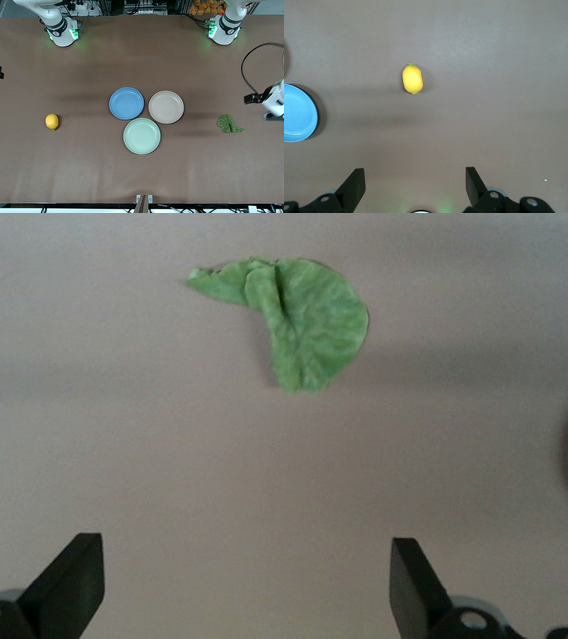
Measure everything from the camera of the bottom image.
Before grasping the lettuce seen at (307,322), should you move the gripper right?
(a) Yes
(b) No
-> a
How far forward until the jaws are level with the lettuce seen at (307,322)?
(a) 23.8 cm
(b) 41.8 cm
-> a
